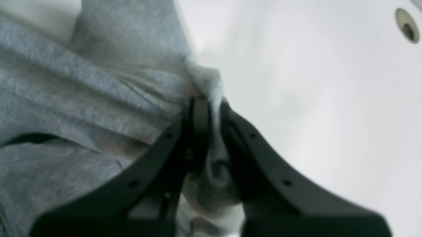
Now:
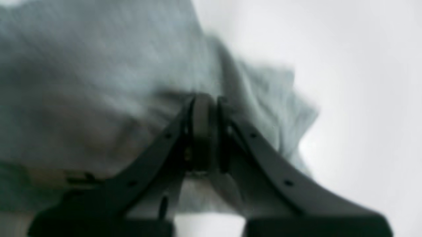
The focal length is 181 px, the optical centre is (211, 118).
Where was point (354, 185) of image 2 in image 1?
out of view
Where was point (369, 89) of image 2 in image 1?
out of view
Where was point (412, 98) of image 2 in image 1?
out of view
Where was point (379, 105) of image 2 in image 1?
out of view
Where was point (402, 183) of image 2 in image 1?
out of view
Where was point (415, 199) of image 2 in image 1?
out of view
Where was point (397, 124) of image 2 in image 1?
out of view
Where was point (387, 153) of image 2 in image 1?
out of view
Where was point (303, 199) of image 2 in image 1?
on the gripper
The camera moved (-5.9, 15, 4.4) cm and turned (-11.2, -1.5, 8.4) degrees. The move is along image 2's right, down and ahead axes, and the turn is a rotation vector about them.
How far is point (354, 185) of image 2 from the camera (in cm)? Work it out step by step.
Same point in image 1: out of view, so can't triangulate
Estimated depth ~ 18.7 cm
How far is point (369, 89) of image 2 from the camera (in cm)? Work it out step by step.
Same point in image 1: out of view, so can't triangulate
Estimated depth ~ 18.3 cm
